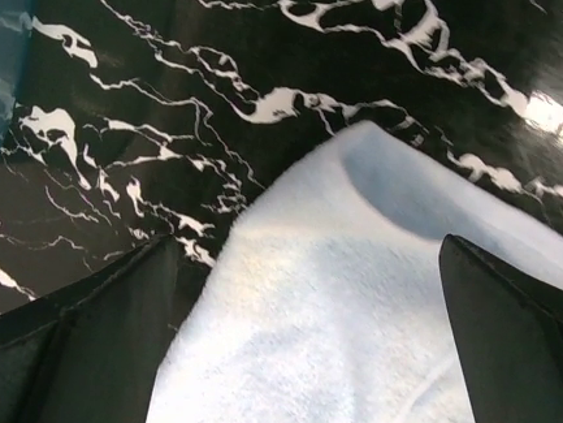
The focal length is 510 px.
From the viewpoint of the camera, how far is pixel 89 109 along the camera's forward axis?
29.0cm

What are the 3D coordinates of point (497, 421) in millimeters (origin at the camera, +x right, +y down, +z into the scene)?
(45, 44, 106)

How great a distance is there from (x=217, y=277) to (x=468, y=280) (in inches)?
7.21

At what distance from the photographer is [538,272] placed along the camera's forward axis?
0.764 feet

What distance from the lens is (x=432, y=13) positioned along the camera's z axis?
8.31 inches

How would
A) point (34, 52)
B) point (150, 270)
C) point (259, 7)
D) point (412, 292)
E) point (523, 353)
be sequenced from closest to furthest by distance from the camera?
1. point (523, 353)
2. point (150, 270)
3. point (259, 7)
4. point (412, 292)
5. point (34, 52)

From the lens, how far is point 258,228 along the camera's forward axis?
259 mm

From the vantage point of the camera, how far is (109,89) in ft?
0.921

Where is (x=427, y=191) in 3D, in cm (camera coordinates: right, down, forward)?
(7.0, -0.9, 23.9)

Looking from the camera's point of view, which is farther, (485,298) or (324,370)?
(324,370)

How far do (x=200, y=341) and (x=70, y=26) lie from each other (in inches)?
7.60

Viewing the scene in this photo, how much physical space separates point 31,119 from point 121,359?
9.54 inches

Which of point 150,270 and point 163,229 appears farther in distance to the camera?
point 163,229

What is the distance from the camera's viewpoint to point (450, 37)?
212 mm

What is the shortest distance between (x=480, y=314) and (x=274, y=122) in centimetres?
16.4

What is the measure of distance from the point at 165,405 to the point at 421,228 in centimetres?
21.3

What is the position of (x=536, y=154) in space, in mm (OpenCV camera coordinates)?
(113, -25, 217)

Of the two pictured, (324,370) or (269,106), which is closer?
(269,106)

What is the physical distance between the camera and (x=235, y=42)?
24.6 centimetres

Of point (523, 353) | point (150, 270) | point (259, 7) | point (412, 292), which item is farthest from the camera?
point (412, 292)

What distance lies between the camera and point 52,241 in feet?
1.101

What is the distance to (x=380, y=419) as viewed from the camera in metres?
0.295

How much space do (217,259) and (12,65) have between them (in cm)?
14.9
